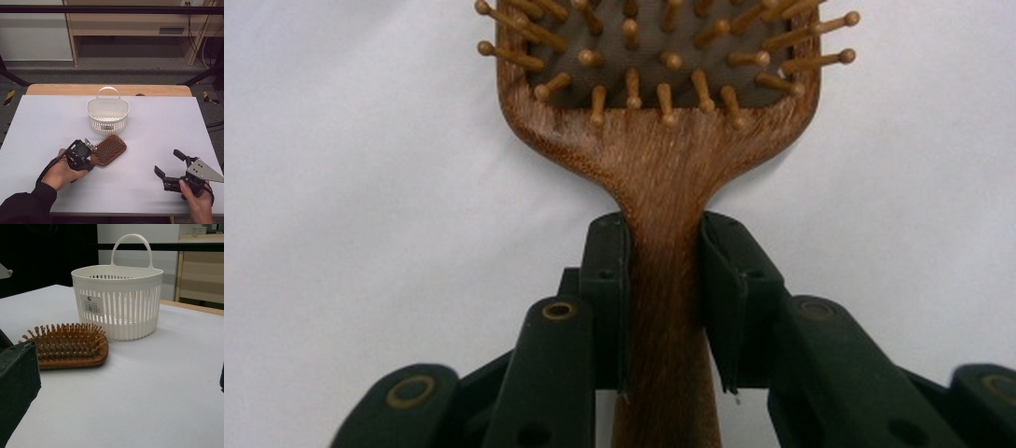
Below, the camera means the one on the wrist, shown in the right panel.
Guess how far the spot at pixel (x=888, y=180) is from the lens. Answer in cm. ~11.5 cm.
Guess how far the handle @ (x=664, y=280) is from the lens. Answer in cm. ~8.6 cm.
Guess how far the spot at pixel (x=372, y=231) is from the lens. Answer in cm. ~11.0 cm.
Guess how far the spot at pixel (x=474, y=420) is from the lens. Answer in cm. ~6.2 cm.
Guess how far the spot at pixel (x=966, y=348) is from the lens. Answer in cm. ~11.0 cm.
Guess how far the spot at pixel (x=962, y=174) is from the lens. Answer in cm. ~11.5 cm.
